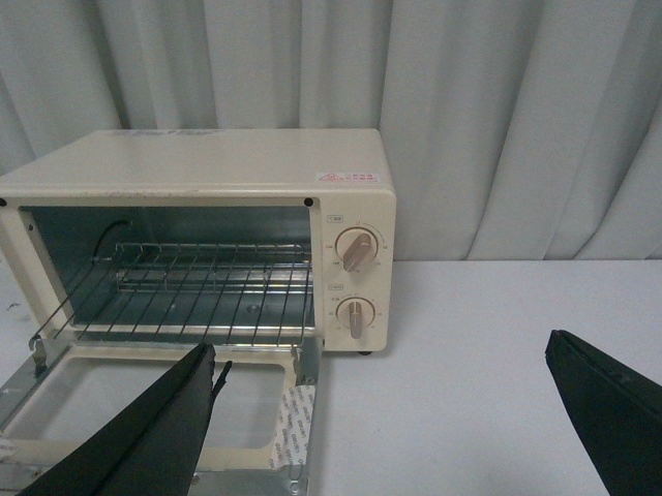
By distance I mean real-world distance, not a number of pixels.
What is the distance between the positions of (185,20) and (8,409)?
0.427 meters

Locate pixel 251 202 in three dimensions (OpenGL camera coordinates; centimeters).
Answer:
(-6.5, 4.2, -33.7)

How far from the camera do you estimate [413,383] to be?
0.425m

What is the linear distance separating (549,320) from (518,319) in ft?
0.126

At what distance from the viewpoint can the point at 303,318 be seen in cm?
44.1

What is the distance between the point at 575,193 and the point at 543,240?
0.078m

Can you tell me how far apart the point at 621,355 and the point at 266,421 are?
396 mm

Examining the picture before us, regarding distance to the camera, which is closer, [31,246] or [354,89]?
[31,246]

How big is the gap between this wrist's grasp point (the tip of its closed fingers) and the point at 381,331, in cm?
31.7

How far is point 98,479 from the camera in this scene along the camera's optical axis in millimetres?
61

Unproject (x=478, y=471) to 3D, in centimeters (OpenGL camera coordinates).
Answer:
(12.4, -18.5, -34.5)

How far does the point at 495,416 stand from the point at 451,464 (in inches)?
2.82

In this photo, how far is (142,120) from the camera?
524mm

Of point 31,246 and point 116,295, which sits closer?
point 31,246

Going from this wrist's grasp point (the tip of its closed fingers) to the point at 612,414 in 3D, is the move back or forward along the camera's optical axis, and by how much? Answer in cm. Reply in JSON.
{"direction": "back", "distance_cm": 2.1}

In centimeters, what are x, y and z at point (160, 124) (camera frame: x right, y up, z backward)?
(-21.0, 15.8, -50.3)

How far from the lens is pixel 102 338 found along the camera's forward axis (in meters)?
0.425

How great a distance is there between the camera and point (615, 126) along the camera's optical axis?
1.612ft

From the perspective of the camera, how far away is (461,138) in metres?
0.511

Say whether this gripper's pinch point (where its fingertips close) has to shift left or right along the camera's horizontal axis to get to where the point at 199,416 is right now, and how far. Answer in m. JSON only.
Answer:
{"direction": "left", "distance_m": 0.037}

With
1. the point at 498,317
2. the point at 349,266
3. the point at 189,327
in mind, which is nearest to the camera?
the point at 349,266

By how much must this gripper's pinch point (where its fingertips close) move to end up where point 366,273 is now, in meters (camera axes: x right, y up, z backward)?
(0.023, 0.004, -0.268)

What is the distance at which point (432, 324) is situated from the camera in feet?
1.651

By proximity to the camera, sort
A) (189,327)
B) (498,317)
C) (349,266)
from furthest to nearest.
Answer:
(498,317) > (189,327) > (349,266)

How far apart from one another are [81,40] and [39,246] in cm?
24.2

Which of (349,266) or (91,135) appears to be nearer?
(349,266)

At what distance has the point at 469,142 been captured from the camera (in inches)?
20.19
